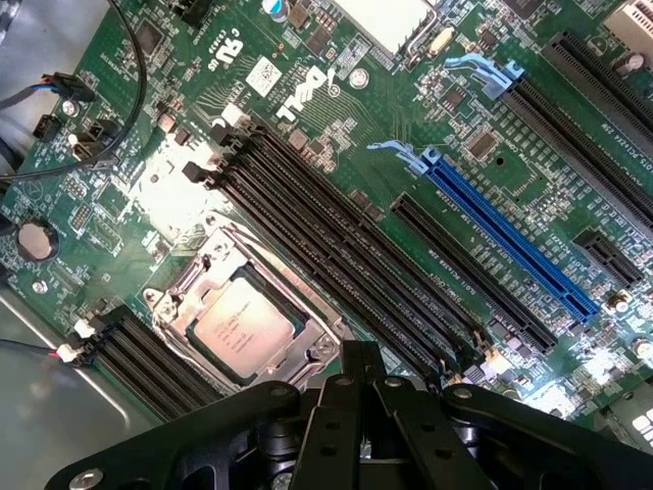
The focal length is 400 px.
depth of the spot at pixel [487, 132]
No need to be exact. 161 millimetres.
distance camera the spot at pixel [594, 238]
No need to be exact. 152 millimetres.
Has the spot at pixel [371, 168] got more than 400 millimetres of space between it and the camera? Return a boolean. False
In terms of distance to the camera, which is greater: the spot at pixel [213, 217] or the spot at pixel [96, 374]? The spot at pixel [96, 374].
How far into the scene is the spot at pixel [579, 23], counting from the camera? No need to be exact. 147 millimetres.
